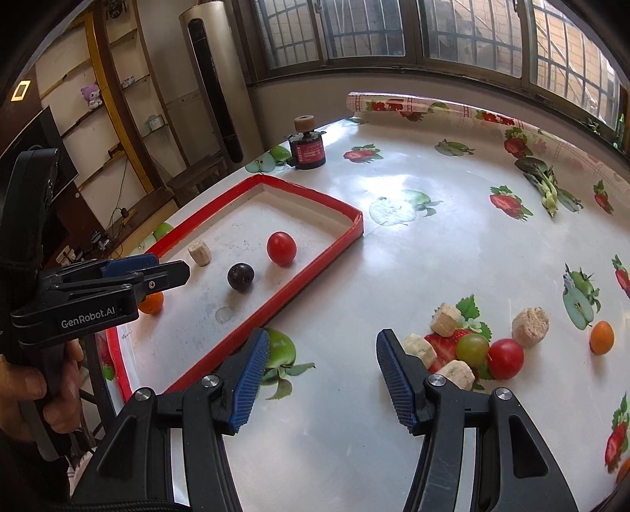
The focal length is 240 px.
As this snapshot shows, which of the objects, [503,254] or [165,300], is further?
[165,300]

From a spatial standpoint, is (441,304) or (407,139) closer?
(441,304)

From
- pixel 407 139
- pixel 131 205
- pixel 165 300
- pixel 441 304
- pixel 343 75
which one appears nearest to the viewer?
pixel 441 304

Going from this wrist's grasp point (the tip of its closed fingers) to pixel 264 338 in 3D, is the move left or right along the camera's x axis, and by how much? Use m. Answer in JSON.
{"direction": "left", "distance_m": 0.029}

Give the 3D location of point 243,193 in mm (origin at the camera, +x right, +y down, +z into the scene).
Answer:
(-119, -120, 346)

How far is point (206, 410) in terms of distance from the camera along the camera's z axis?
61mm

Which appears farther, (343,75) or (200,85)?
(200,85)

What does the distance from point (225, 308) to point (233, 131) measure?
1.866m

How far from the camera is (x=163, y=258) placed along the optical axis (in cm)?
28.9

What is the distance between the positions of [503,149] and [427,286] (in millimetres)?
442

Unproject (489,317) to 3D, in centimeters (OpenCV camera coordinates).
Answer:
(15.0, 4.1, 17.7)

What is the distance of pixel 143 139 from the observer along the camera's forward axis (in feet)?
4.283

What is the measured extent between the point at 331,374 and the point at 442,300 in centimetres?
11.6

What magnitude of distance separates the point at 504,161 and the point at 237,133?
1.843 metres

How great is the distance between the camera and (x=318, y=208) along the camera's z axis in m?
0.293

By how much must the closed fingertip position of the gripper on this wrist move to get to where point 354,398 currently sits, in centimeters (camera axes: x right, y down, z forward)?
(2.3, 5.6, 3.0)

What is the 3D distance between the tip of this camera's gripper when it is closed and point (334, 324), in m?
0.073

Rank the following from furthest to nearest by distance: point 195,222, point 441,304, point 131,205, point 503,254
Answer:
point 131,205 → point 195,222 → point 503,254 → point 441,304

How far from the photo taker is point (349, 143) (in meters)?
0.451

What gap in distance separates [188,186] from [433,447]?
5.246ft

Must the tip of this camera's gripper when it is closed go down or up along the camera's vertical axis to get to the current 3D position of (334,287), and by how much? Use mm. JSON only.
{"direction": "up", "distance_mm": 22}

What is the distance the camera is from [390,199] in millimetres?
302

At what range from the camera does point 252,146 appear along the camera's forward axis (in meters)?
1.776

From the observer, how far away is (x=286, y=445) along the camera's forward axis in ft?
0.463

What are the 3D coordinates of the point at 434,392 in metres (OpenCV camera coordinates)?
(0.039, 0.042, 0.070)

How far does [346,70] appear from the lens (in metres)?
1.095

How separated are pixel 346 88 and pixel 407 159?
125.5 centimetres
